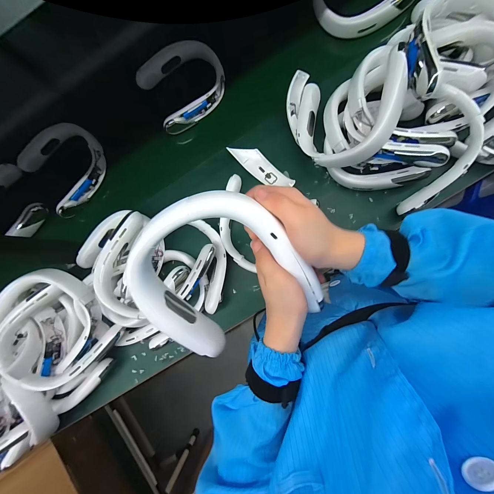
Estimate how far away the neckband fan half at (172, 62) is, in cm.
60.3
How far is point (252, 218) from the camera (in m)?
0.253
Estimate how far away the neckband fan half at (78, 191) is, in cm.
63.4
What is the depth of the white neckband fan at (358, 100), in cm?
49.1
